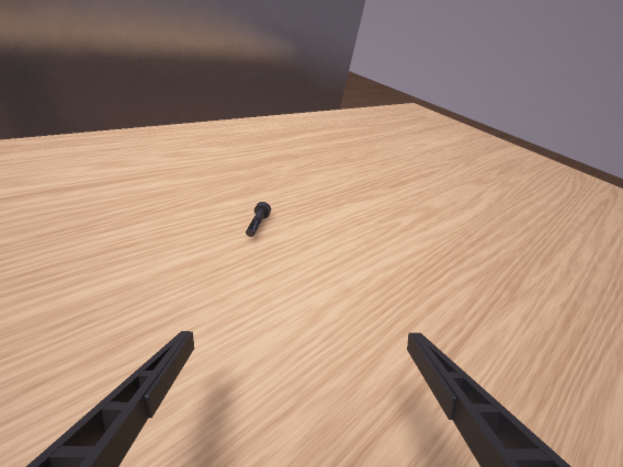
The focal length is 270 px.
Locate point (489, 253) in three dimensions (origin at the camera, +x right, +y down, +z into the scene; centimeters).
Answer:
(18.0, 2.1, 28.6)

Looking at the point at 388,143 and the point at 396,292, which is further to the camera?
the point at 388,143

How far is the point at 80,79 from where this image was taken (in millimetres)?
482

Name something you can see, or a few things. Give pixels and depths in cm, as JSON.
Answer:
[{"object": "bolt", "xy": [260, 212], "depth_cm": 25.1}]

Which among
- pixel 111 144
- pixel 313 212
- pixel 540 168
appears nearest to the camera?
pixel 313 212

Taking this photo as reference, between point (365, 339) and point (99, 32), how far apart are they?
2.127 feet

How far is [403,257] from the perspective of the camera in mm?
258

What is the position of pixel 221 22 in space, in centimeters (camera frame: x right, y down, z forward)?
(-19.2, -44.5, 57.0)

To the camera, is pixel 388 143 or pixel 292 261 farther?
pixel 388 143

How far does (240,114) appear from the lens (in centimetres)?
72.1

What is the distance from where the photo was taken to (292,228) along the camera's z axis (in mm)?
260

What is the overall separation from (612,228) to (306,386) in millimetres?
466

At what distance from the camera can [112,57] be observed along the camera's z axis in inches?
19.39

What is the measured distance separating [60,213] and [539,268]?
0.444 meters

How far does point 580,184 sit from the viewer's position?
1.583ft

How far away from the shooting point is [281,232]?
252 mm

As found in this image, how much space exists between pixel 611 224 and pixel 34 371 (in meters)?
0.609

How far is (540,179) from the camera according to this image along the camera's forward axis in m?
0.469
